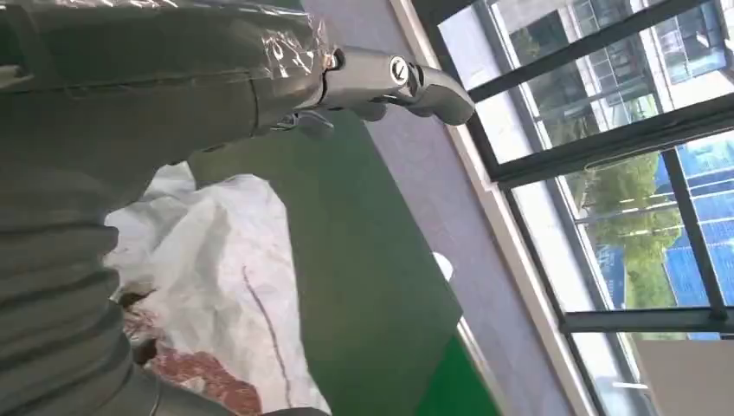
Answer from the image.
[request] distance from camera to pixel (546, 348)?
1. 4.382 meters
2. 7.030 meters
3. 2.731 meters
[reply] 3
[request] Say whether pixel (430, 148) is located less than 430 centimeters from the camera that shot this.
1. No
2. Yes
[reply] 2
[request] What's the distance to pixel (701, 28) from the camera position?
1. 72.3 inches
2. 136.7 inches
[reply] 1
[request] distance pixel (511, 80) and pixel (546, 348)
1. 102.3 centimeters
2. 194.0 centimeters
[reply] 2
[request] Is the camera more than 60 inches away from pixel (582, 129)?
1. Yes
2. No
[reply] 1
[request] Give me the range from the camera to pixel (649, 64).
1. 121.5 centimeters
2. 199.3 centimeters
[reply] 2
